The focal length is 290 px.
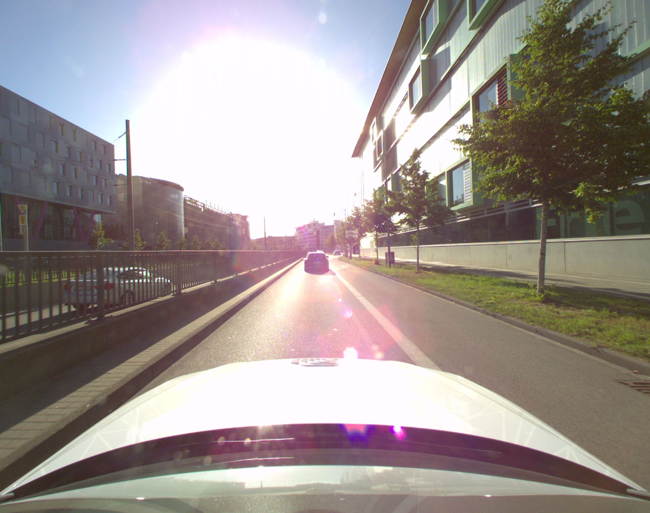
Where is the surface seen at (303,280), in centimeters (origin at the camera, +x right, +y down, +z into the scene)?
(-118, 121, 1512)

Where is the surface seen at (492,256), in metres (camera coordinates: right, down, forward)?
(10.09, 0.00, 18.14)

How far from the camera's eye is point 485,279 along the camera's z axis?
39.1 feet

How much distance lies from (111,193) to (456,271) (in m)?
76.4

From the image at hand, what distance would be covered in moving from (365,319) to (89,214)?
75805mm

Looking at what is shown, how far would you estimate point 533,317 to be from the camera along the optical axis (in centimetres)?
590

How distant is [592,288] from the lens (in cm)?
886

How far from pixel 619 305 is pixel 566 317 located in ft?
6.99

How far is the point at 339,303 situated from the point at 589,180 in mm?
6114

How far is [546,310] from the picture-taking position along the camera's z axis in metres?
6.65

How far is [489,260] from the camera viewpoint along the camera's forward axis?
18.4m

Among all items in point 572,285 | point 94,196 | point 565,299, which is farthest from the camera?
point 94,196

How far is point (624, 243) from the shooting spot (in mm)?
10570

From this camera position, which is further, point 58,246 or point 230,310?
point 58,246

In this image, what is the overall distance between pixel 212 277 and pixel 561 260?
14.5 meters

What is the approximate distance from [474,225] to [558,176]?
70.8ft

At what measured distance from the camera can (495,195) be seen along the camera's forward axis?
29.0 ft

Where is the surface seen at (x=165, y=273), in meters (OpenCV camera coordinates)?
(-3.38, 0.35, 5.91)

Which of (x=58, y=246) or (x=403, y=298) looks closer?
(x=403, y=298)

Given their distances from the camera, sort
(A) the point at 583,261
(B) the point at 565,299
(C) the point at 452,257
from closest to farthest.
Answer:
(B) the point at 565,299 < (A) the point at 583,261 < (C) the point at 452,257

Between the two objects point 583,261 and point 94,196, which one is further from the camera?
point 94,196

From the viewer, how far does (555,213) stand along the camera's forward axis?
6.92 meters

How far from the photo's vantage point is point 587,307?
6.58m
